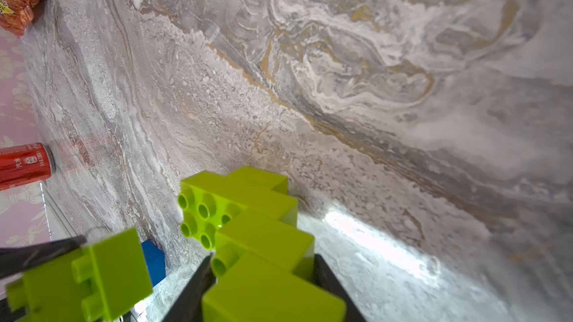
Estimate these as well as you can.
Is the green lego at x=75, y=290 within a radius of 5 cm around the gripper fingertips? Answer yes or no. no
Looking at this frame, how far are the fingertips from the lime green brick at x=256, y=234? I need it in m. approx. 0.023 m
